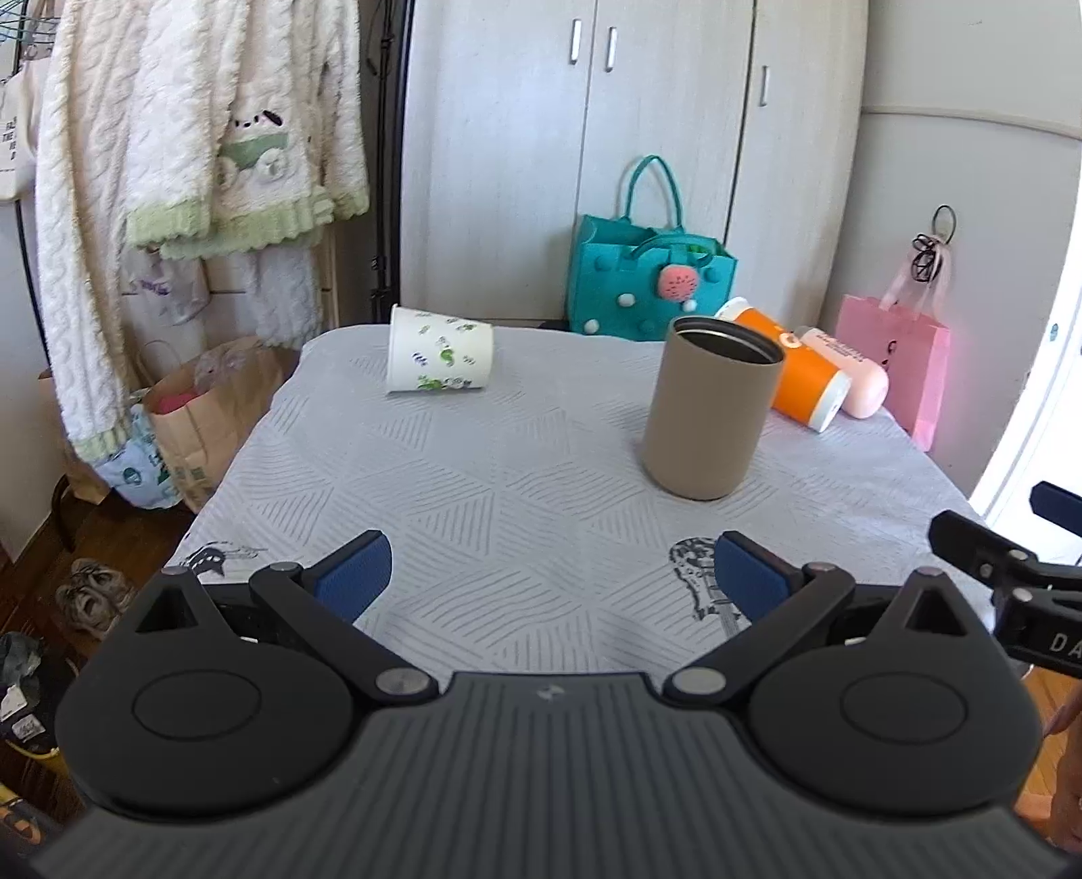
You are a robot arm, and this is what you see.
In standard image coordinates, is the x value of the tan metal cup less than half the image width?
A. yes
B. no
B.

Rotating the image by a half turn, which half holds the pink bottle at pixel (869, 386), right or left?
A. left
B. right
A.

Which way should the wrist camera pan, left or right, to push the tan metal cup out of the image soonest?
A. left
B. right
A.

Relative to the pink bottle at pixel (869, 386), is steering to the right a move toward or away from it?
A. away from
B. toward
B.

